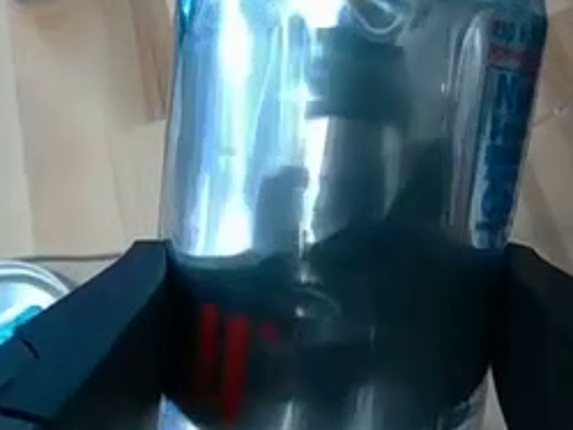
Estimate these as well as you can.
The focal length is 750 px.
| line length pixel (130,187) to pixel (546,132) (centimetres) | 18.5 |
| the silver-blue can seen at (323,194)-pixel (42,40) closer to camera | silver-blue can seen at (323,194) |
| pixel (90,90) depth (centimetres) | 36.6 |
